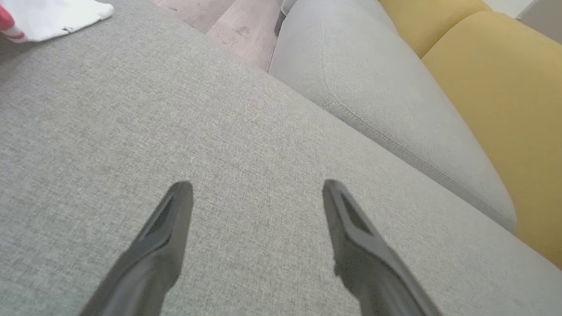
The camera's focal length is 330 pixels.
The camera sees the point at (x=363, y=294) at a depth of 3 inches.
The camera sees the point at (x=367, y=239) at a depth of 3 inches.
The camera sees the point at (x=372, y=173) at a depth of 13 inches.
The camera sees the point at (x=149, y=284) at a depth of 3 inches.
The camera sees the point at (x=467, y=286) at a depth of 11 inches.
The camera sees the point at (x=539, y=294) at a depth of 15 inches.
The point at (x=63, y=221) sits 5 inches from the camera.
